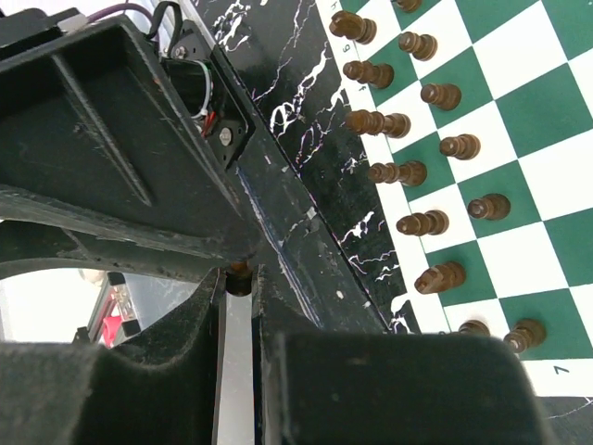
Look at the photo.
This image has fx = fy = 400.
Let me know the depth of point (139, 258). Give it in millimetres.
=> Around 157 millimetres.
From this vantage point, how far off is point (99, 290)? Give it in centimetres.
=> Around 88.7 centimetres.
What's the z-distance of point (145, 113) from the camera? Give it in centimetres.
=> Around 12.1 centimetres.
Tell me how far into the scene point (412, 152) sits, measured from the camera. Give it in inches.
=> Around 11.1 inches.
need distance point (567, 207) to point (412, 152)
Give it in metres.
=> Around 0.096 metres.
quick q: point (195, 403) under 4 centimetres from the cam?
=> No.
